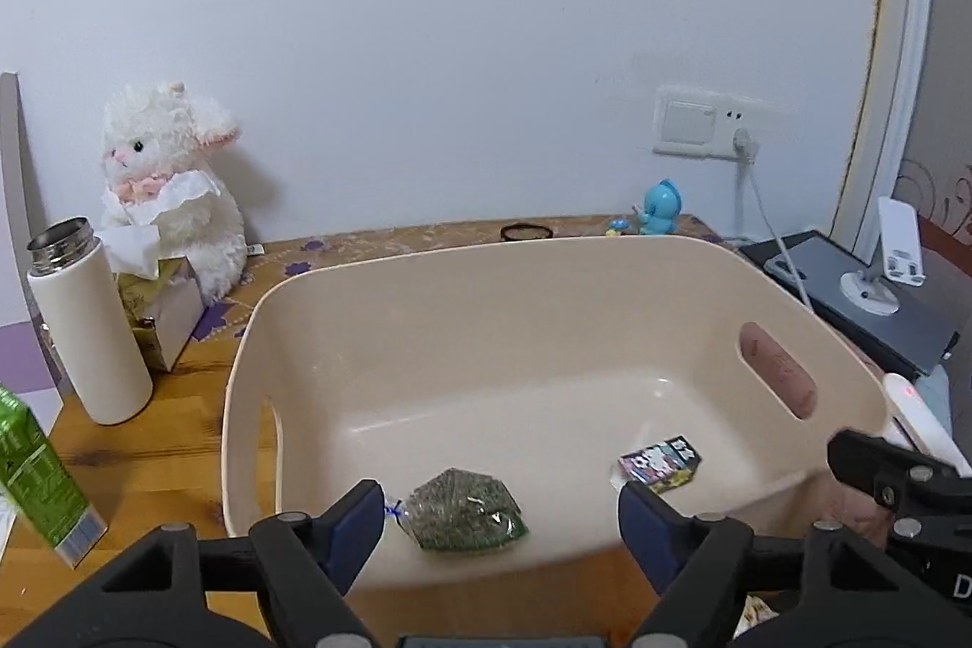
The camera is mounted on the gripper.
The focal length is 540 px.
Would a gripper starting at the left edge of the image have more or less risk of hitting the blue toy than one at the right edge? -> Less
Which has fewer pixel columns between it and the image's right edge: the plush lamb or the blue toy? -> The blue toy
One statement says the white flask is right of the image centre; another says it is left. Which should be accepted, the second or the first? -> The second
If each object's y is its pixel distance from the top edge of the image, which is nearer zero, the blue toy or the white flask? -> The blue toy
